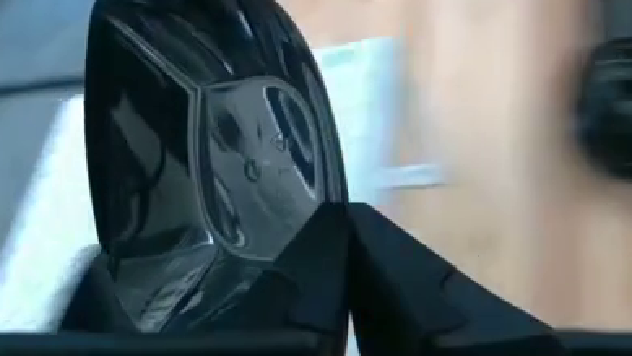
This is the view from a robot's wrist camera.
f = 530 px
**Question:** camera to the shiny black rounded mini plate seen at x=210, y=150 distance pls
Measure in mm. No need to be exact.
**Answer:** 151 mm

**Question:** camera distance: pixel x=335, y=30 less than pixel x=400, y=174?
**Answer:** No

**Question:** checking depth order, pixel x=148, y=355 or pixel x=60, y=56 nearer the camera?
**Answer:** Pixel x=148, y=355

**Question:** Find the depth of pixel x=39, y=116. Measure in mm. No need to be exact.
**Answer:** 2228 mm

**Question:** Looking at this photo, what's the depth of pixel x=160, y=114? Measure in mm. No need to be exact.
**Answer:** 156 mm

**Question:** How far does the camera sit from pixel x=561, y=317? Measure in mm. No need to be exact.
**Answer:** 289 mm

